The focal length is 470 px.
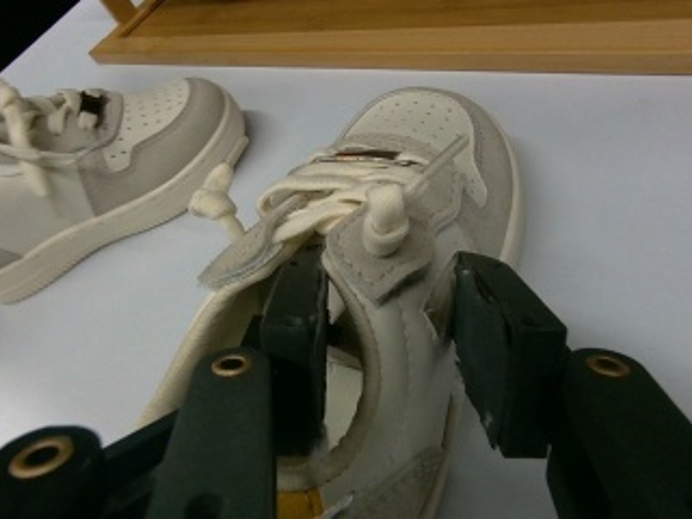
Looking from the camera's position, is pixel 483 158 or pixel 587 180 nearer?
pixel 483 158

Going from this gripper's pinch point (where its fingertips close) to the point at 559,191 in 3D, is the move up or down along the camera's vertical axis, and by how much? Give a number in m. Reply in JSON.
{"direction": "up", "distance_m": 0.030}

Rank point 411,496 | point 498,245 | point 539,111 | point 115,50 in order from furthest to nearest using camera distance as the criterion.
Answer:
point 115,50 > point 539,111 > point 498,245 > point 411,496

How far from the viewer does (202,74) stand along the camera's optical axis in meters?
0.31

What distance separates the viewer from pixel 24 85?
415mm

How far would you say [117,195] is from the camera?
21.7 centimetres

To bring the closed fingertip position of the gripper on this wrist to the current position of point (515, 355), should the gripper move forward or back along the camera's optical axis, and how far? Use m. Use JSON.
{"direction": "back", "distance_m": 0.044}

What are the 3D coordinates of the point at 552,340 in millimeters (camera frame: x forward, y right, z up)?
(67, 30, -12)

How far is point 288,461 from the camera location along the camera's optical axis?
76 mm

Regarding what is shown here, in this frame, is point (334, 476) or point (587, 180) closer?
point (334, 476)

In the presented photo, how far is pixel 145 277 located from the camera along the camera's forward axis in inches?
8.44

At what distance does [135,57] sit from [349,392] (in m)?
0.35

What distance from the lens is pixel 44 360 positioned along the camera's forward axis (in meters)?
0.21

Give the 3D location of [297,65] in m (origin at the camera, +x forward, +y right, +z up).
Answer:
(0.269, -0.028, 0.111)

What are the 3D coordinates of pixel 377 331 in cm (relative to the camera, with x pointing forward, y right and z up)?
(8.5, 0.6, -1.3)

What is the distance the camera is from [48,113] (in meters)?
0.21

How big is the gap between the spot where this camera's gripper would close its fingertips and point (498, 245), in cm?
3.7

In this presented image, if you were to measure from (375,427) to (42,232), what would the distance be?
0.20 meters

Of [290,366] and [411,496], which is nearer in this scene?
[290,366]

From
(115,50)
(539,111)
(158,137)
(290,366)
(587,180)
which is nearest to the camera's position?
(290,366)

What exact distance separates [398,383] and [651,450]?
4.3cm

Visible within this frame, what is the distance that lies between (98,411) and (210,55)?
8.81 inches

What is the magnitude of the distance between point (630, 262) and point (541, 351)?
9.3cm

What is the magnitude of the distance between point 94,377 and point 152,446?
15.1 cm

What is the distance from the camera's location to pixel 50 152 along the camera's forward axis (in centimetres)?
20.0

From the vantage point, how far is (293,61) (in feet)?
0.88

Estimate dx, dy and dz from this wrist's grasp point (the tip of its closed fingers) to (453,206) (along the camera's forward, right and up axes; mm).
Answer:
(-1, 15, 19)
